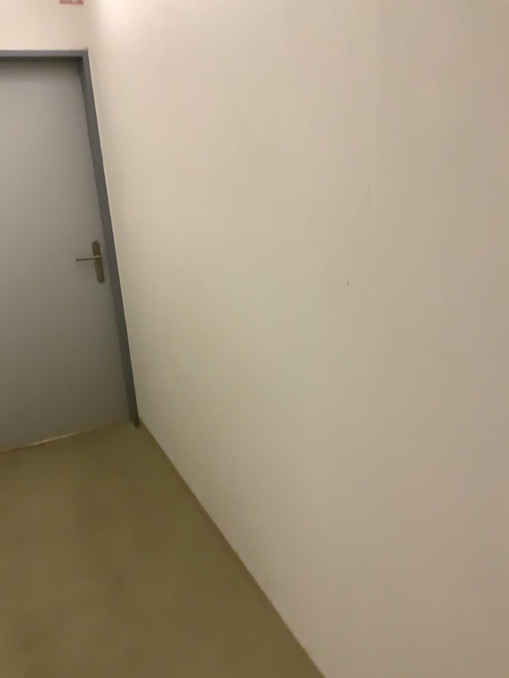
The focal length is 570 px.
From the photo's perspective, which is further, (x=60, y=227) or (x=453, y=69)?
(x=60, y=227)

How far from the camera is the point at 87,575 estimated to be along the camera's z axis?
2143 mm

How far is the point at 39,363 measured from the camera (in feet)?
10.3

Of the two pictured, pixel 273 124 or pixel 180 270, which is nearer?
pixel 273 124

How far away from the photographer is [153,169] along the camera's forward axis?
2168mm

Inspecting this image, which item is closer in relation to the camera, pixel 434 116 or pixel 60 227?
pixel 434 116

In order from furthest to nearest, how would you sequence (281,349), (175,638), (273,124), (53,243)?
(53,243), (175,638), (281,349), (273,124)

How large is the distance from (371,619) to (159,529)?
1283 mm

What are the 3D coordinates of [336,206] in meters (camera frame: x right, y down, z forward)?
(0.17, -0.25, 1.13)

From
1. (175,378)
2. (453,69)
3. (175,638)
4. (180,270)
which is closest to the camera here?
(453,69)

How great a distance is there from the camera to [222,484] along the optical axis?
6.86ft

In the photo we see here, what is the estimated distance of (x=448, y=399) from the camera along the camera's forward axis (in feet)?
3.06

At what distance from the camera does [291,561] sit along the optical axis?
1655 mm

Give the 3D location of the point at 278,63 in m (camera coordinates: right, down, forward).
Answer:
(0.05, -0.58, 1.23)

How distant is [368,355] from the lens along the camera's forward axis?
3.66 feet

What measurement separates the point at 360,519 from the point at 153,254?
59.5 inches

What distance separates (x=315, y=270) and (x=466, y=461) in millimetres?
516

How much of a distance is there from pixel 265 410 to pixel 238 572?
803 mm

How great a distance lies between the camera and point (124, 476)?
2799 millimetres

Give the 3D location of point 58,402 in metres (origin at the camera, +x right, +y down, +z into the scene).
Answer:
(-1.11, 0.40, 3.23)

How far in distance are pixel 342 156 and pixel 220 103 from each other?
595 mm

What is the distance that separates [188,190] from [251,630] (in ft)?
4.76

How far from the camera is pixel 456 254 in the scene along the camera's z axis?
861 millimetres
